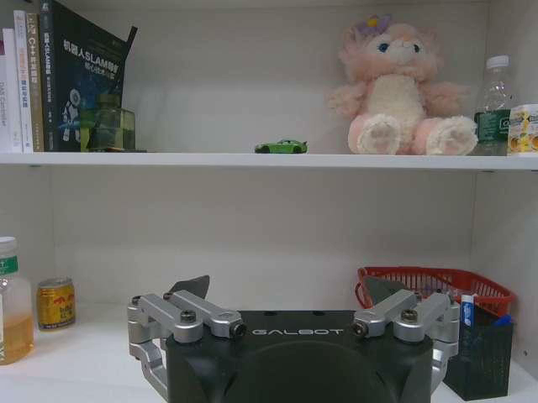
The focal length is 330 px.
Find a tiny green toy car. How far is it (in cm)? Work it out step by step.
Position in the image: (284, 146)
Edge pixels: (256, 146), (307, 146)
Size in the image = 307 - 256 = 51 px
Actual size ≈ 7.8 cm
Distance from the camera = focal length · actual size / size in the image = 330 · 7.8 / 51 = 50.5 cm
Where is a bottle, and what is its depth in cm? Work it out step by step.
Position in the image: (15, 293)
Edge pixels: (16, 259), (16, 360)
Size in the image = 360 - 259 = 101 px
Actual size ≈ 16.8 cm
Distance from the camera = focal length · actual size / size in the image = 330 · 16.8 / 101 = 54.9 cm
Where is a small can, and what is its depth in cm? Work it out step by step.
Position in the image: (55, 291)
Edge pixels: (54, 278), (57, 328)
Size in the image = √((57 - 54)² + (328 - 278)²) = 50 px
Actual size ≈ 9.9 cm
Distance from the camera = focal length · actual size / size in the image = 330 · 9.9 / 50 = 65.3 cm
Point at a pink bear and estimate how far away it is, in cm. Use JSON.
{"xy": [395, 105], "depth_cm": 56.1}
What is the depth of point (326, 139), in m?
0.714
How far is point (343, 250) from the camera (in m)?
0.737
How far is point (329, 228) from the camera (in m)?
0.734
